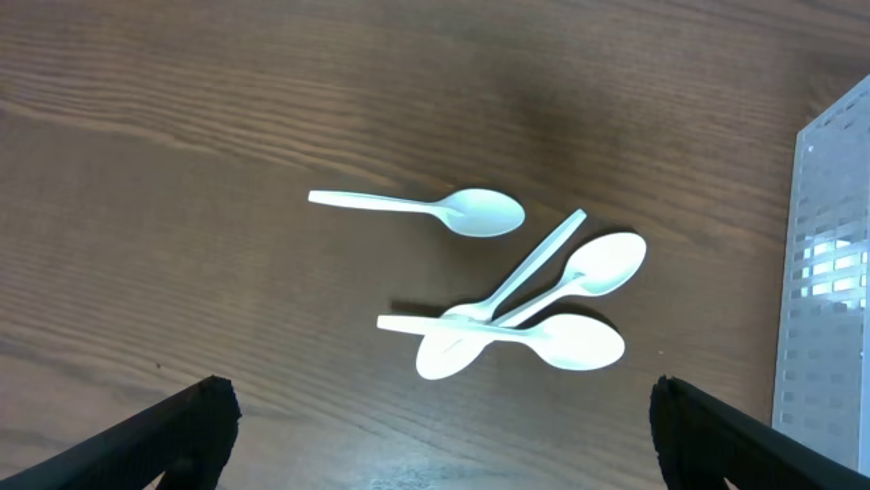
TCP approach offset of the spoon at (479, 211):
24 cm
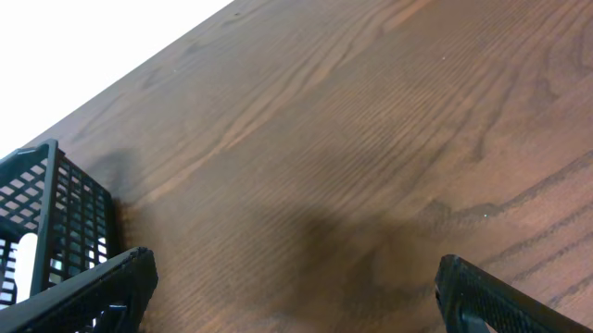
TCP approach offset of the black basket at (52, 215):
12 cm
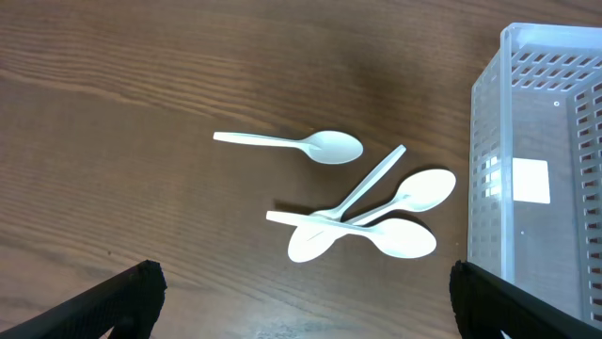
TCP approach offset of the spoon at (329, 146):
24 cm
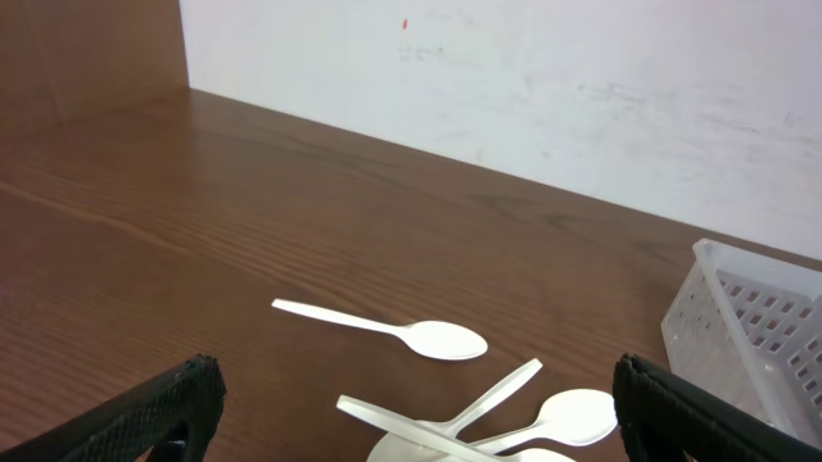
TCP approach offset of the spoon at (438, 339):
18 cm
